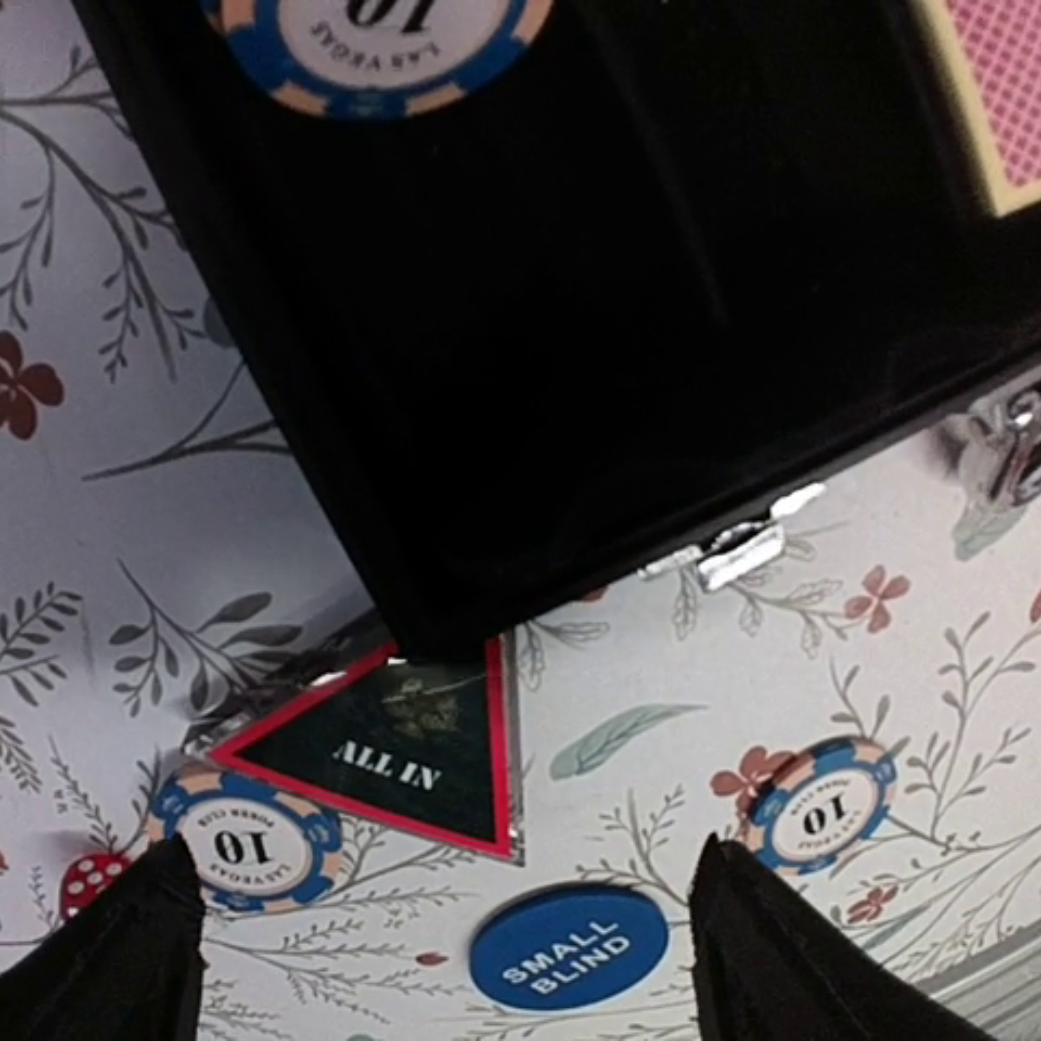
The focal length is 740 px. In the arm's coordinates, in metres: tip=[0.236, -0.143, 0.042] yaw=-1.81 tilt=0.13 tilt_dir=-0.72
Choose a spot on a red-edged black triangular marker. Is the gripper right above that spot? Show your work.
Red-edged black triangular marker: at (397, 749)
Where the gripper would land: (436, 754)
Offset right in the image: about -0.007 m
Offset up in the image: about 0.001 m
Image right, in the arm's axes = (cos(yaw), sin(yaw)) = (cos(-1.81), sin(-1.81)) = (-0.237, -0.972)
Image up, in the arm's axes = (-sin(yaw), cos(yaw)) = (0.972, -0.237)
Move = offset right * image right + offset up * image up = -0.007 * (-0.237, -0.972) + 0.001 * (0.972, -0.237) = (0.003, 0.007) m
New position = tip + move = (0.236, -0.143) + (0.003, 0.007) = (0.239, -0.136) m
Distance to move = sqrt(0.003^2 + 0.007^2) = 0.008 m
Lined up (within 0.02 m)? 0.008 < 0.02, so yes
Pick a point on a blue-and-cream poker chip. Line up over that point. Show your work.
Blue-and-cream poker chip: at (246, 833)
Where the gripper would land: (436, 754)
Offset right in the image: about -0.037 m
Offset up in the image: about -0.024 m
Image right, in the arm's axes = (cos(yaw), sin(yaw)) = (cos(-1.81), sin(-1.81)) = (-0.237, -0.972)
Image up, in the arm's axes = (-sin(yaw), cos(yaw)) = (0.972, -0.237)
Move = offset right * image right + offset up * image up = -0.037 * (-0.237, -0.972) + (-0.024) * (0.972, -0.237) = (-0.015, 0.042) m
New position = tip + move = (0.236, -0.143) + (-0.015, 0.042) = (0.221, -0.101) m
Distance to move = sqrt((-0.015)^2 + 0.042^2) = 0.045 m
Lined up before moving (within 0.02 m)? 0.045 >= 0.02, so no
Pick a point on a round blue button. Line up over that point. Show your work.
Round blue button: at (571, 950)
Where the gripper would land: (436, 754)
Offset right in the image: about 0.031 m
Offset up in the image: about -0.070 m
Image right, in the arm's axes = (cos(yaw), sin(yaw)) = (cos(-1.81), sin(-1.81)) = (-0.237, -0.972)
Image up, in the arm's axes = (-sin(yaw), cos(yaw)) = (0.972, -0.237)
Move = offset right * image right + offset up * image up = 0.031 * (-0.237, -0.972) + (-0.070) * (0.972, -0.237) = (-0.075, -0.014) m
New position = tip + move = (0.236, -0.143) + (-0.075, -0.014) = (0.161, -0.157) m
Distance to move = sqrt((-0.075)^2 + (-0.014)^2) = 0.076 m
Lined up before moving (within 0.02 m)? 0.076 >= 0.02, so no
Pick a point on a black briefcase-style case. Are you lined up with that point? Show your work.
Black briefcase-style case: at (625, 326)
Where the gripper would land: (436, 754)
Offset right in the image: about 0.026 m
Offset up in the image: about 0.072 m
Image right, in the arm's axes = (cos(yaw), sin(yaw)) = (cos(-1.81), sin(-1.81)) = (-0.237, -0.972)
Image up, in the arm's axes = (-sin(yaw), cos(yaw)) = (0.972, -0.237)
Move = offset right * image right + offset up * image up = 0.026 * (-0.237, -0.972) + 0.072 * (0.972, -0.237) = (0.064, -0.042) m
New position = tip + move = (0.236, -0.143) + (0.064, -0.042) = (0.300, -0.185) m
Distance to move = sqrt(0.064^2 + (-0.042)^2) = 0.077 m
Lined up (within 0.02 m)? 0.077 >= 0.02, so no
